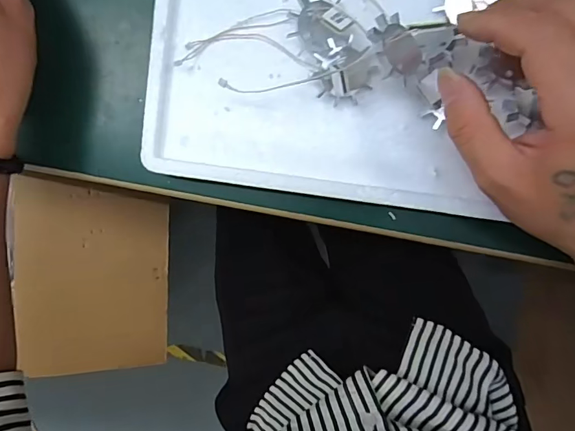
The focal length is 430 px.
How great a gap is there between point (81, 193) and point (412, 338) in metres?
0.45

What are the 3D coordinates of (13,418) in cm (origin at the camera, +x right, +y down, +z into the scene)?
(-19.3, 14.3, 28.5)

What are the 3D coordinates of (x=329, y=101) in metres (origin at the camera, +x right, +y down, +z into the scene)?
(0.026, -0.073, 0.279)

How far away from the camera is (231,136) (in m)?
0.28

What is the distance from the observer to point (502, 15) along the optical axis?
0.21 m

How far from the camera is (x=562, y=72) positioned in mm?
189

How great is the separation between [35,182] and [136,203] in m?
0.13

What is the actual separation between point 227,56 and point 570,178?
20.3cm

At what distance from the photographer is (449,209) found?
273mm

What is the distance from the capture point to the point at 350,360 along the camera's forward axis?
0.44 m

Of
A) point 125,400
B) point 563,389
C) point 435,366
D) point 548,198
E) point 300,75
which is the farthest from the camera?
point 125,400

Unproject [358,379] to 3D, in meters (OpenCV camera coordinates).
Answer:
(0.062, 0.148, 0.389)

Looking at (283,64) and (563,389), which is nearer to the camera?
(283,64)

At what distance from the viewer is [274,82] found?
279mm

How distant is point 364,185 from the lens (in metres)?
0.28

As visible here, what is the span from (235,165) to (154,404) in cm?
93.6

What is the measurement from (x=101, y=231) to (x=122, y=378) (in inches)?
22.47

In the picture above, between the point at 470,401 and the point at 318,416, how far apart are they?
0.15m

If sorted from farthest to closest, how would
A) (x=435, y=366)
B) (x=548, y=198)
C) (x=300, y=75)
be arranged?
(x=435, y=366), (x=300, y=75), (x=548, y=198)

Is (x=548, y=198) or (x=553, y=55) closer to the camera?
(x=553, y=55)

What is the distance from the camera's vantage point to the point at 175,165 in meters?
0.28

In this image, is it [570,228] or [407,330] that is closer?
[570,228]

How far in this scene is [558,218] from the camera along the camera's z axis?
0.22 m
